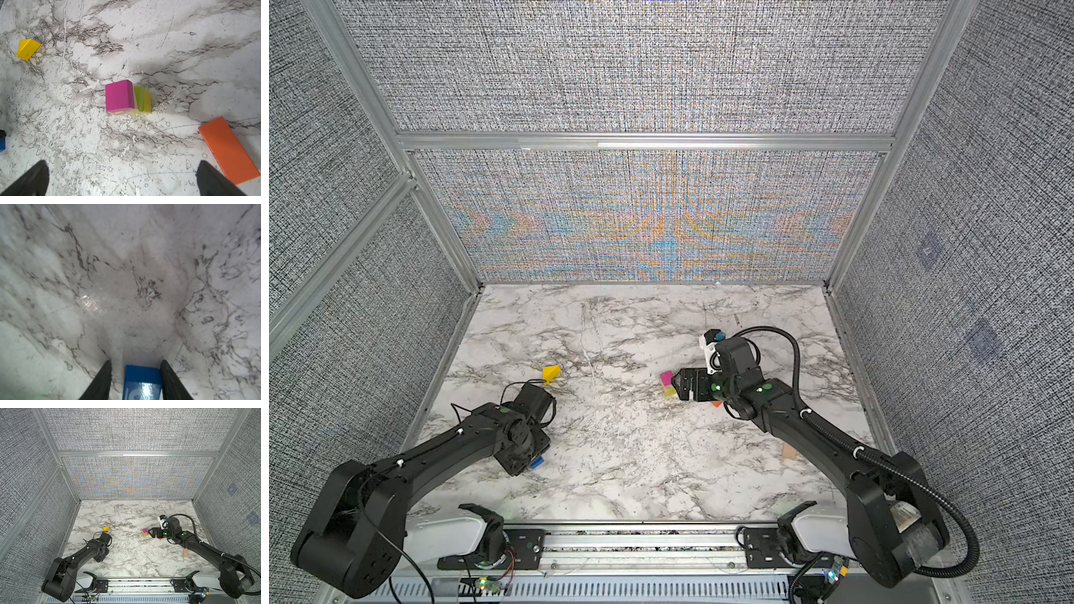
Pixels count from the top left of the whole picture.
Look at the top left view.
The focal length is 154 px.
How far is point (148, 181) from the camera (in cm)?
20.5
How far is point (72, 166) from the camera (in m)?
0.263
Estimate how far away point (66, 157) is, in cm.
27.3
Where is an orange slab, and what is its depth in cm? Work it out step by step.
Position in the image: (228, 150)
Endpoints: (216, 160), (241, 144)
Size in pixels = √((241 − 216)² + (160 − 144)²) = 30 px
Actual size ≈ 3.0 cm
Distance from the camera = focal length × actual size / size in pixels = 154 × 3.0 / 30 = 15.4 cm
